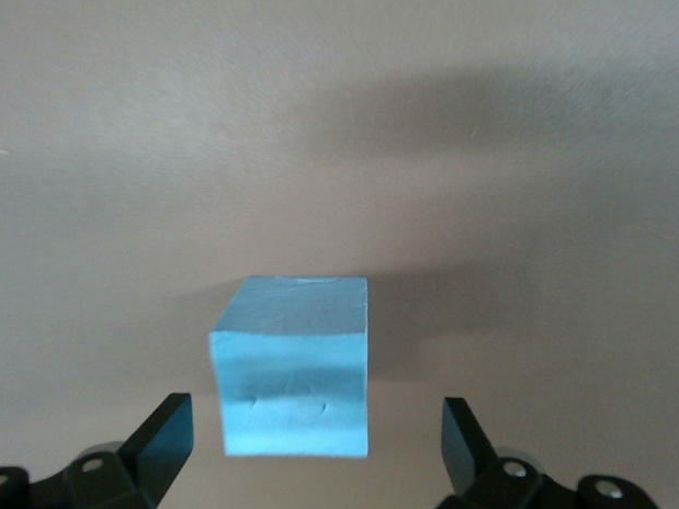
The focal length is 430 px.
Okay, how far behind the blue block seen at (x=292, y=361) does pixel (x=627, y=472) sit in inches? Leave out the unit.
3
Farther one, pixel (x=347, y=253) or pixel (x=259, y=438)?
pixel (x=347, y=253)
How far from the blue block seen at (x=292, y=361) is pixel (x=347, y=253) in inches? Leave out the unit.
3
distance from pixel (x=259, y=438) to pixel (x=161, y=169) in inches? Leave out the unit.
5
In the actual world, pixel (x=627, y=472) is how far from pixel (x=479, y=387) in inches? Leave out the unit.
4
